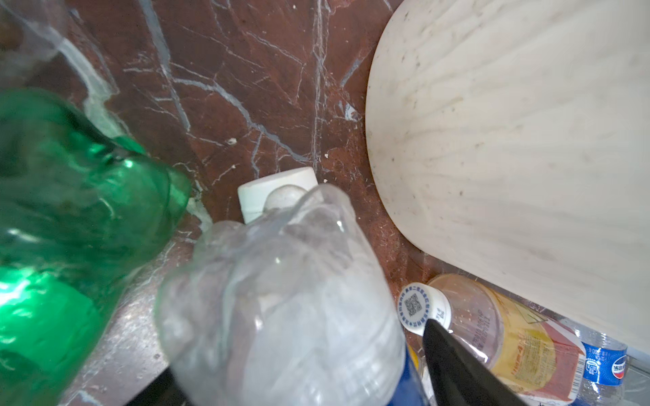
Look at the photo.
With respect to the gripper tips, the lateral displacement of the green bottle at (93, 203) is 2.6 inches to the left.
